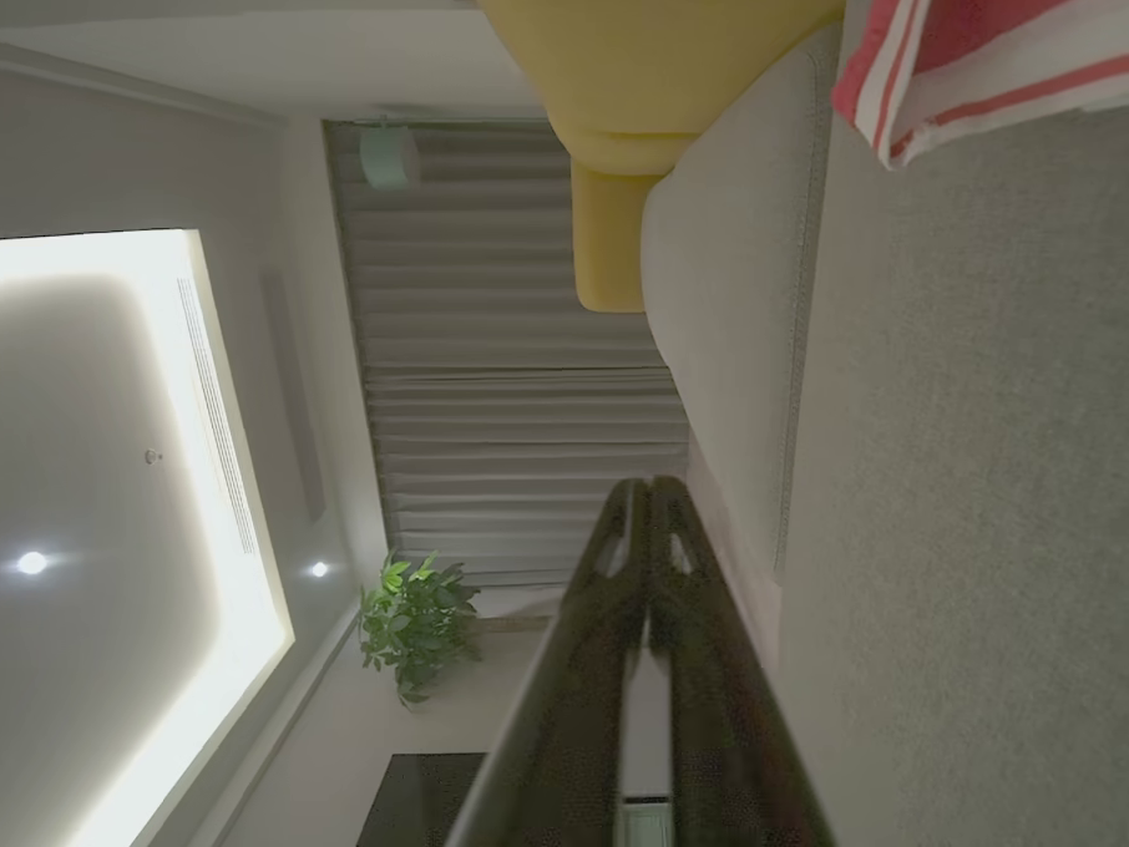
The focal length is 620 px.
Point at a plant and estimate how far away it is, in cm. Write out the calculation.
Position in the image: (418, 612)
Endpoints: (364, 664), (467, 586)
Apparent span = √((467 - 364)² + (664 - 586)²) = 129 px
Physical span ≈ 70.1 cm
Depth = focal length × physical span / apparent span = 620 × 70.1 / 129 = 336.9 cm
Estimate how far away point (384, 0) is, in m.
1.483
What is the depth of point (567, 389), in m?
3.741
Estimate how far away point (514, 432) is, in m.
3.817
